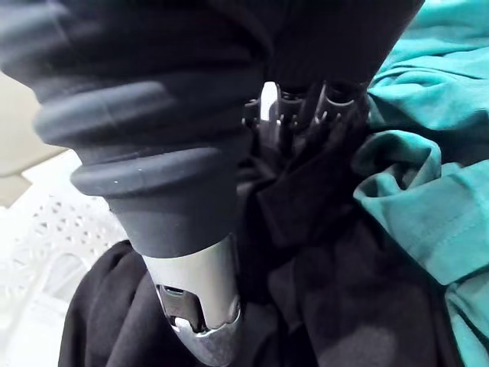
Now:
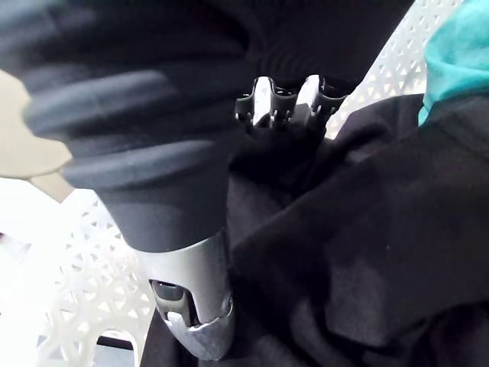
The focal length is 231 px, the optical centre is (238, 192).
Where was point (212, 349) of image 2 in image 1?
on the gripper
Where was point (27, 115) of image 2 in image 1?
on the gripper
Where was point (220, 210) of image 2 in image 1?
on the gripper
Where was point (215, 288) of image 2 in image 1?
on the gripper
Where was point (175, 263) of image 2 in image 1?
moved
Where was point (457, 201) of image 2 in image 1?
out of view
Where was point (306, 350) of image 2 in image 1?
out of view
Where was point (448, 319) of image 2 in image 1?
out of view
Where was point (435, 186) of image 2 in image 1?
out of view
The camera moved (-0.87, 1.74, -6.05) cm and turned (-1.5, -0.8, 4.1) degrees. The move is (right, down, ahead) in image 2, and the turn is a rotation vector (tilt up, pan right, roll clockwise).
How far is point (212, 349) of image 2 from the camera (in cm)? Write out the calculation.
In image 1: it moves with the camera, so can't triangulate
Depth by eye ~ 8.1 cm
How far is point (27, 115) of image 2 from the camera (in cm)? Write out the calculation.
In image 1: it moves with the camera, so can't triangulate
Depth by eye ~ 5.1 cm
